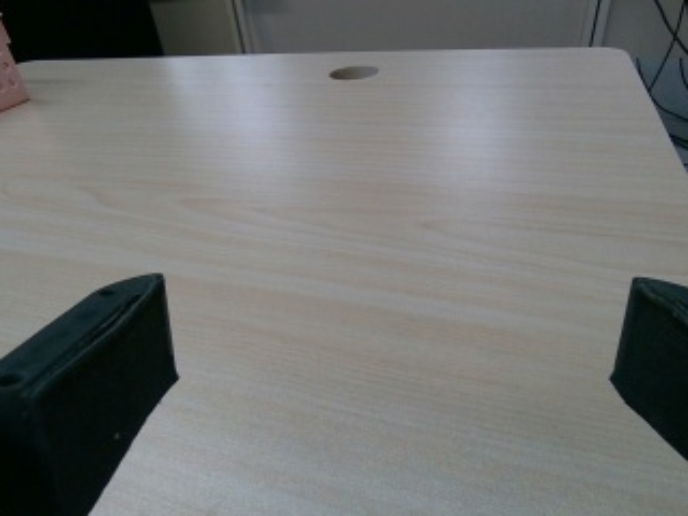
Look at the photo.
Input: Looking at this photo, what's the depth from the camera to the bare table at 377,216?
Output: approximately 249 mm
